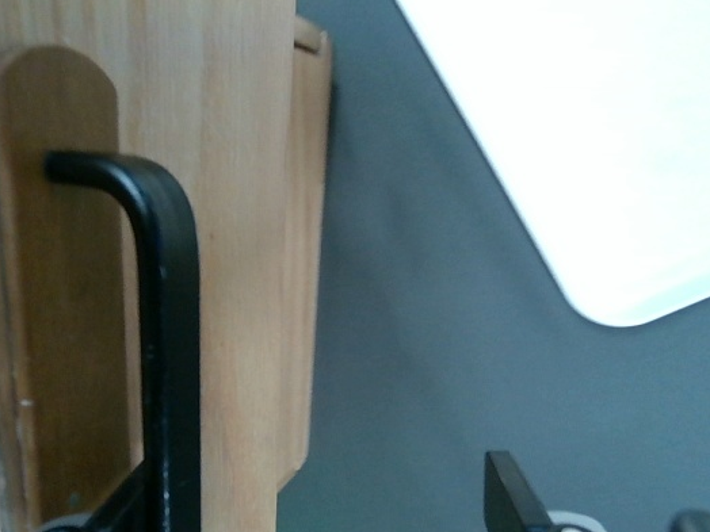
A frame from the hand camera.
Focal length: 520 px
Operator: Is the surface at column 400, row 529 nearer than 30cm to the camera or not? (Y/N)
Robot: N
Operator: Looking at this photo, is the black bar handle at pixel column 170, row 364 or the surface at column 232, row 469 farther from where the picture was taken?
Robot: the surface at column 232, row 469
Operator: As seen in the photo, which lies farther from the camera: the surface at column 145, row 117 or the surface at column 478, row 138?
Robot: the surface at column 478, row 138
